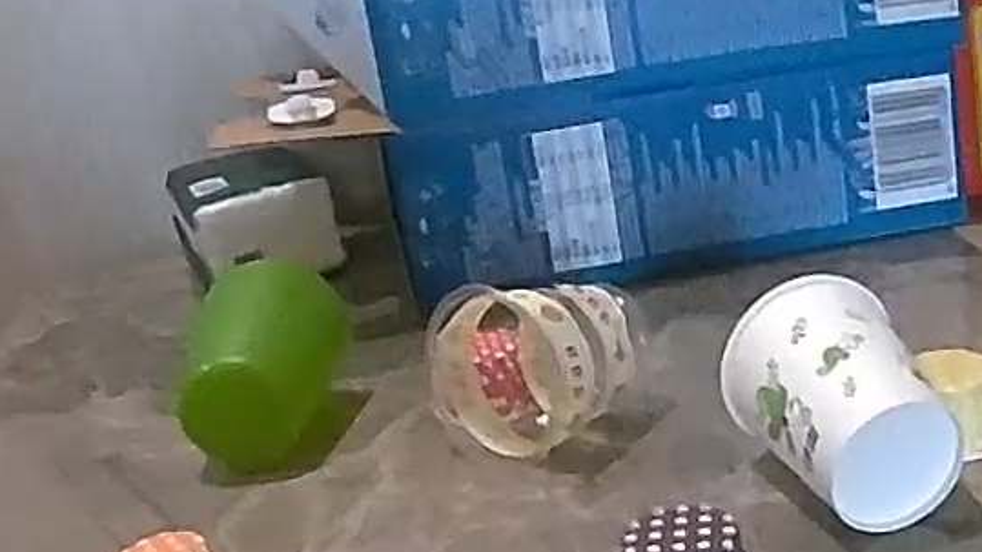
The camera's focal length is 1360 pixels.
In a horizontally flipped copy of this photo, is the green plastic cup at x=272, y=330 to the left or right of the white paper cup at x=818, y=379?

right

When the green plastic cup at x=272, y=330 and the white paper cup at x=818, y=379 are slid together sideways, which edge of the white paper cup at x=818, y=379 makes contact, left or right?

left

